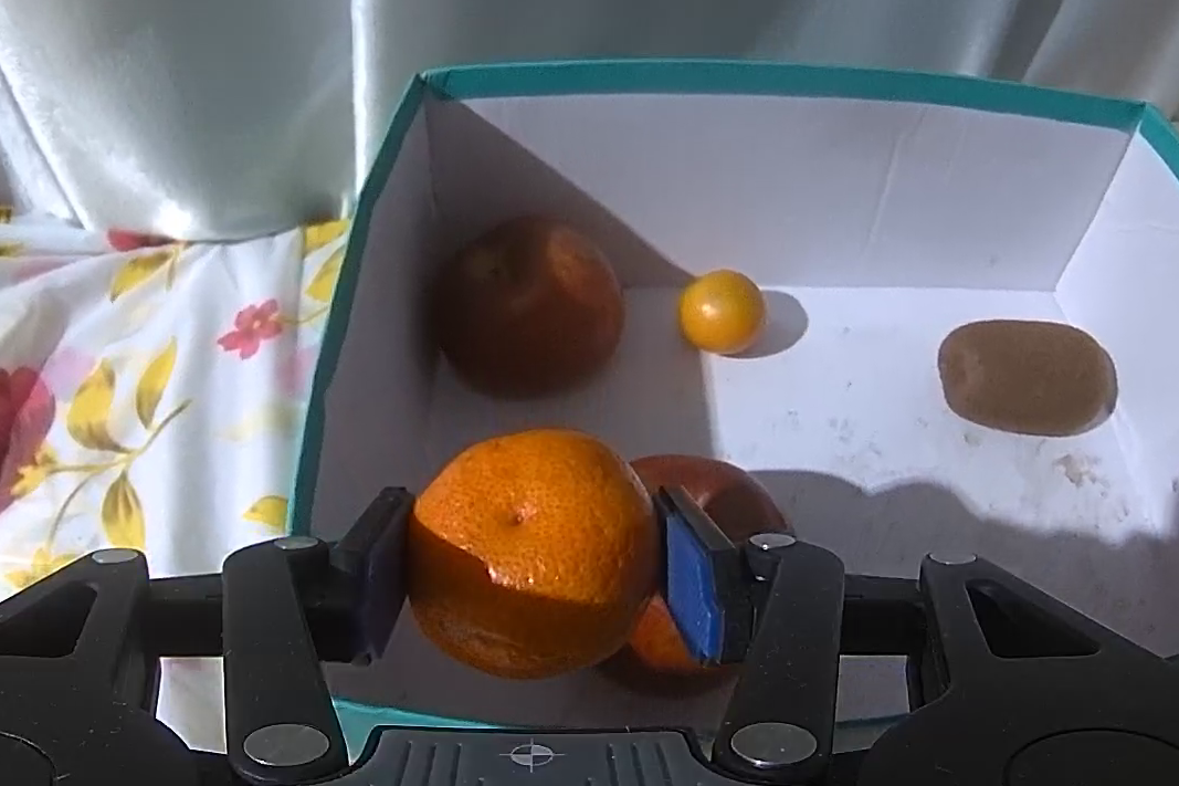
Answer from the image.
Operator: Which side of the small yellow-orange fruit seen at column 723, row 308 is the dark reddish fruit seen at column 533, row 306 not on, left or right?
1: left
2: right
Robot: 2
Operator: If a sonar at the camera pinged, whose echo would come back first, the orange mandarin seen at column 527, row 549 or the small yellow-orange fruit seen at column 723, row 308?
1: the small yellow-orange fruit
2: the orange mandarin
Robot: 2
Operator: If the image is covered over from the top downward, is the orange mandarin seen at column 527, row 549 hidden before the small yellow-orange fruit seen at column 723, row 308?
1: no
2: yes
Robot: 1
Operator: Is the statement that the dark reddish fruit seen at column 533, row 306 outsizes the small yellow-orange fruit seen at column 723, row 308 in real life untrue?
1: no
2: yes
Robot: 1
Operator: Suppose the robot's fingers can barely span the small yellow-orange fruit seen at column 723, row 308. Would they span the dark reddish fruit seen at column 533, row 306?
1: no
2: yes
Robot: 1
